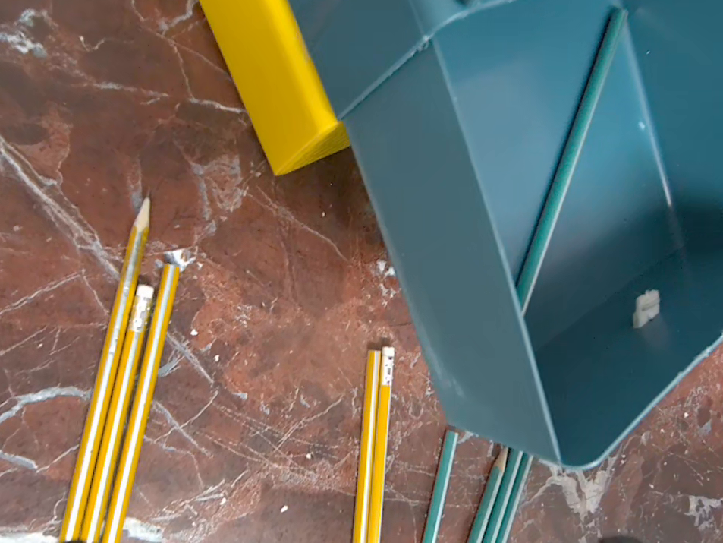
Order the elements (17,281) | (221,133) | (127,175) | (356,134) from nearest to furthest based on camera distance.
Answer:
(356,134), (17,281), (127,175), (221,133)

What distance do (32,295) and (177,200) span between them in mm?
71

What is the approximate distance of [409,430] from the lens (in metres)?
0.28

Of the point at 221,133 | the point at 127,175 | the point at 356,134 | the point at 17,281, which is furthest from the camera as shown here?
the point at 221,133

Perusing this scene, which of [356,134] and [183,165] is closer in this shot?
[356,134]

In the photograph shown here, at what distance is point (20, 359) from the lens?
0.669ft

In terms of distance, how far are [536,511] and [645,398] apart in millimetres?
183

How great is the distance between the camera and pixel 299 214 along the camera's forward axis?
26.6 cm

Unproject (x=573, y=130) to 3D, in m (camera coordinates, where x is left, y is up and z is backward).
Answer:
(-0.103, 0.064, -0.252)

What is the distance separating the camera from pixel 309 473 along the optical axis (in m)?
0.25

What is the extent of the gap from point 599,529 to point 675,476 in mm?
86

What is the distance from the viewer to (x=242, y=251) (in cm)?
25.0

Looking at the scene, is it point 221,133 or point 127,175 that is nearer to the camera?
point 127,175

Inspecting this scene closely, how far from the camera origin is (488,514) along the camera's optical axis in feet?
0.96

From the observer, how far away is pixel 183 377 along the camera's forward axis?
0.762 ft

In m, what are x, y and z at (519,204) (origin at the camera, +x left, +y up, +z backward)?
(-0.071, 0.028, -0.235)

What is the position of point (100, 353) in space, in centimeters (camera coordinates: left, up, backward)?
(11.4, -3.3, -21.8)

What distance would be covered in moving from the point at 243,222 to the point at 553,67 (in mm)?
165

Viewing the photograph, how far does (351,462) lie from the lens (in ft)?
0.87

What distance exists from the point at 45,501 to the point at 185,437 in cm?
5.8

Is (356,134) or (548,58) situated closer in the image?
(356,134)

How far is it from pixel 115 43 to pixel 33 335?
12.8 cm

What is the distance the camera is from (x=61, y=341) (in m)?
0.21
